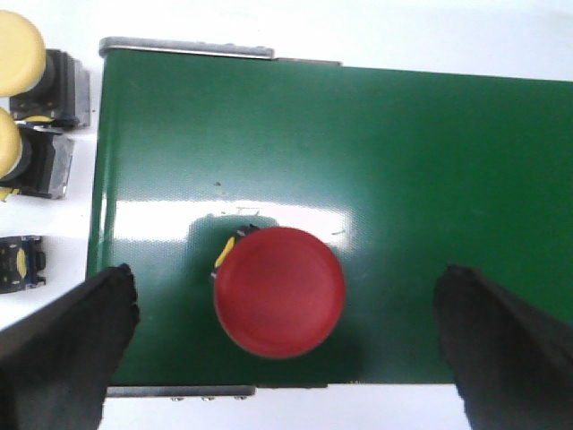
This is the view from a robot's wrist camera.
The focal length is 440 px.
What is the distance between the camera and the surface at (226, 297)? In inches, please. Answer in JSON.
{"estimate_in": 5.6}

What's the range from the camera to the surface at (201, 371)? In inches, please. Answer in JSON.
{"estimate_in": 7.5}

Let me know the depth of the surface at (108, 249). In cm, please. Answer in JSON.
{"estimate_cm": 19.2}

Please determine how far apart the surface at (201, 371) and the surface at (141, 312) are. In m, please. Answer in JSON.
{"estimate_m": 0.036}

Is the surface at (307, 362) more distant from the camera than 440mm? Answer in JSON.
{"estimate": false}

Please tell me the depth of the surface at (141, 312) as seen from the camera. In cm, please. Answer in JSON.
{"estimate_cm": 19.1}

